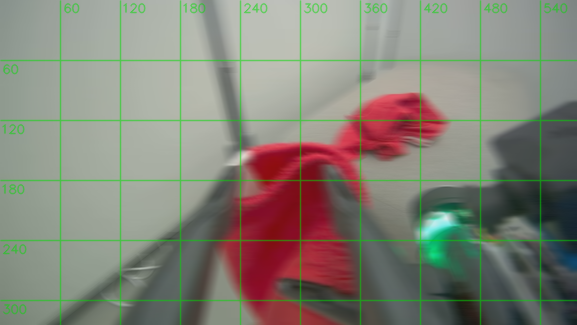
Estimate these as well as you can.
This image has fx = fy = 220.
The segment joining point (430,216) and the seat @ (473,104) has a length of 64 centimeters.
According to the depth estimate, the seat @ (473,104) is 59 centimeters from the camera.
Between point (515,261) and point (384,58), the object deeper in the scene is point (384,58).
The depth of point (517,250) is 9 centimeters.
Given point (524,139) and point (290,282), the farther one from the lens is point (290,282).
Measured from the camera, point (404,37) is 122 centimeters away.
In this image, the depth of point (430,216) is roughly 14 centimeters.
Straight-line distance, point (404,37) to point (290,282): 148 centimeters.
